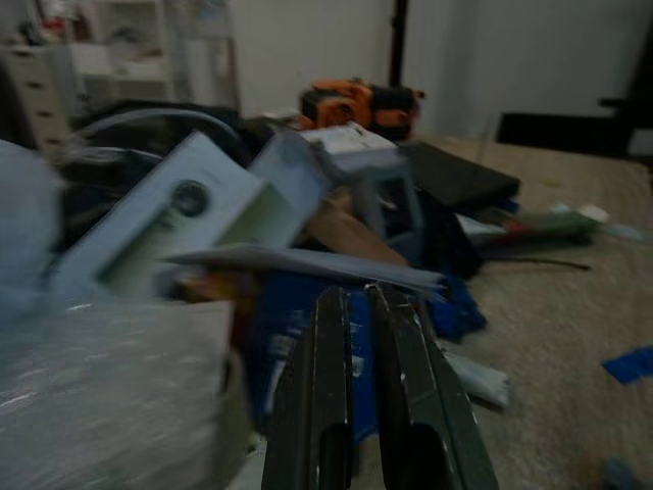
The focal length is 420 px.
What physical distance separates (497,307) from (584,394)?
9.6cm

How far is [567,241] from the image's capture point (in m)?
0.433

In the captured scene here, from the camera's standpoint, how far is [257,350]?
22.1 cm

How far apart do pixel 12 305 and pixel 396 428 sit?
7.59 inches

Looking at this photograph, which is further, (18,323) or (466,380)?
(466,380)

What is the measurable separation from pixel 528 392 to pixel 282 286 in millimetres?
177

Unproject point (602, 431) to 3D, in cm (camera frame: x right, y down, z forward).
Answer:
(16.0, 11.0, 24.4)

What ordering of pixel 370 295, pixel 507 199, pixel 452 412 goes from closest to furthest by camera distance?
pixel 452 412
pixel 370 295
pixel 507 199

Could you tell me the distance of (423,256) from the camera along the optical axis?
348mm

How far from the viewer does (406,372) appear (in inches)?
2.87

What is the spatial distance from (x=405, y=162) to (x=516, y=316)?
0.154 m

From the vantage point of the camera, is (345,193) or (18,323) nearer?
(18,323)

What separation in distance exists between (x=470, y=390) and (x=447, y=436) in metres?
0.227

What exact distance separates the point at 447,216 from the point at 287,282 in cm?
19.2

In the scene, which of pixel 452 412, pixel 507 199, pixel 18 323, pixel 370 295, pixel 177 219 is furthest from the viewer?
pixel 507 199

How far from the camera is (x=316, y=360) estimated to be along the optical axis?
7.7cm

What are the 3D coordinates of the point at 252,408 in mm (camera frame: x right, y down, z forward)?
(-39, 83, 208)

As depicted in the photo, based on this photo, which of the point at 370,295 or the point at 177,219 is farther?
the point at 177,219

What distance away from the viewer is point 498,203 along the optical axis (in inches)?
18.55

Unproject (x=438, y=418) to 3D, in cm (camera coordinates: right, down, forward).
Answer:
(1.7, 2.8, 6.7)

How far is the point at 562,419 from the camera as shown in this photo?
0.827ft

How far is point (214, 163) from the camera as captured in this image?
27.4cm

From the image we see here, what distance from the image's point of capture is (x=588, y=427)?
246 mm
